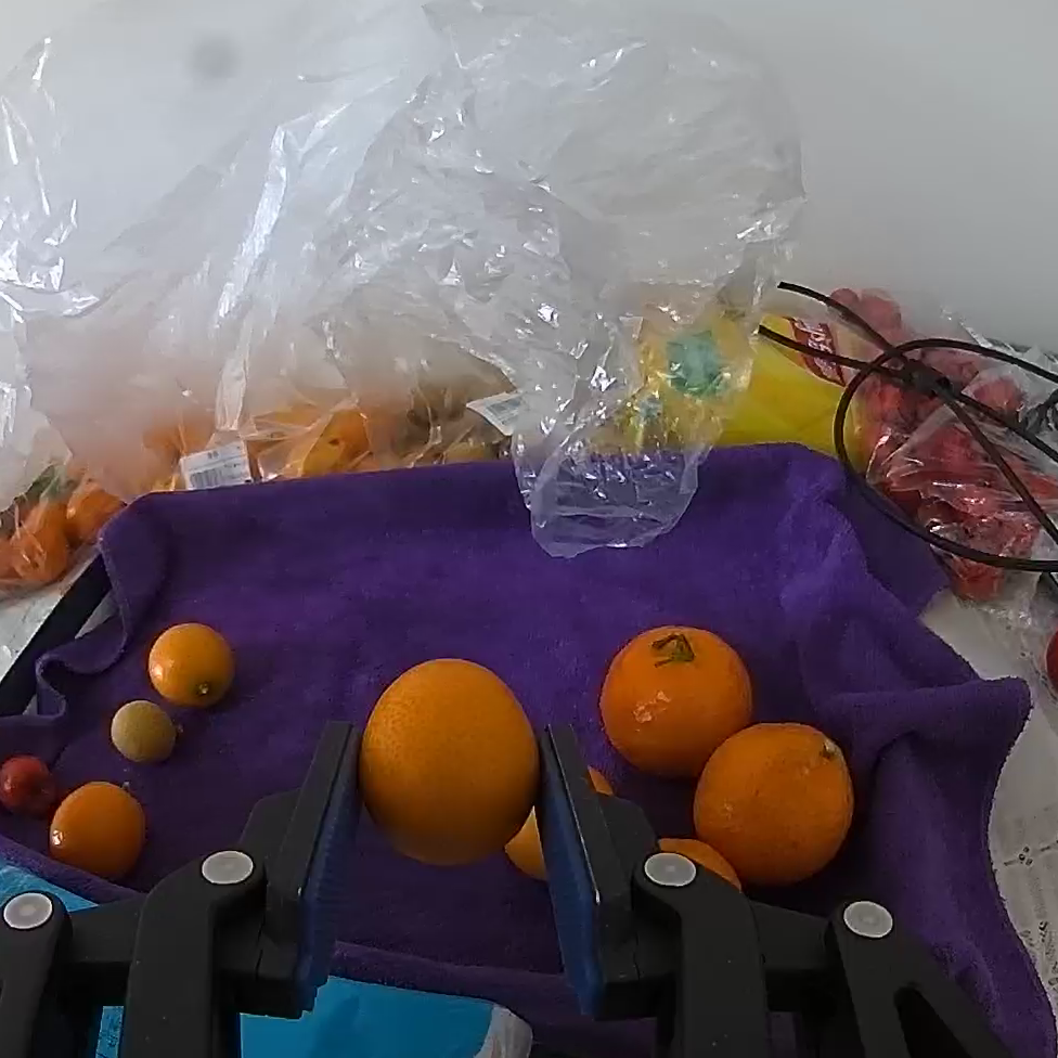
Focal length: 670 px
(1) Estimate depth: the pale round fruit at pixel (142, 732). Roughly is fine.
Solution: 22 cm
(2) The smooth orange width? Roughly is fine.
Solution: 3 cm
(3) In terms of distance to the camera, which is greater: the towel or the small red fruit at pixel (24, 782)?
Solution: The towel
